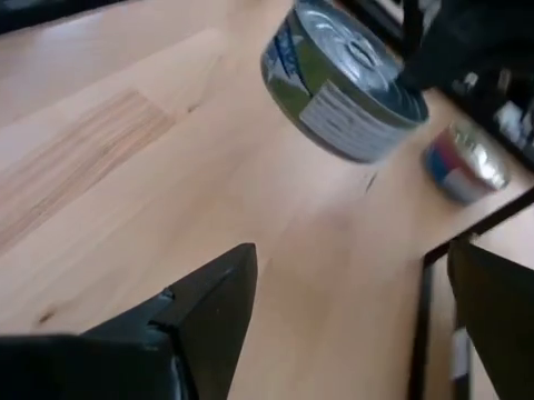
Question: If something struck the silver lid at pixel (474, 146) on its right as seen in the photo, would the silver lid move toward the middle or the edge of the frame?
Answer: the middle

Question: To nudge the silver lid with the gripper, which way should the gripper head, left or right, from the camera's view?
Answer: right

